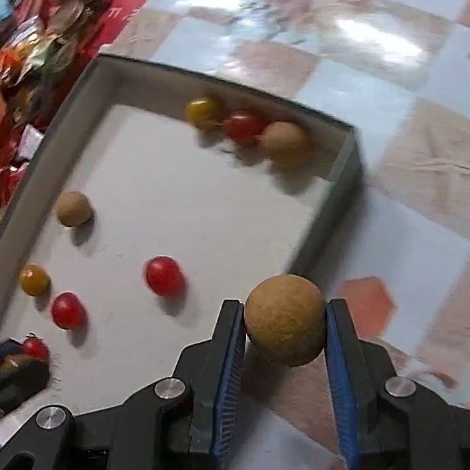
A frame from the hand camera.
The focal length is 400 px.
From this photo, how wide is the brown round fruit at x=285, y=327?
Options: 2.4cm | 3.7cm
2.4cm
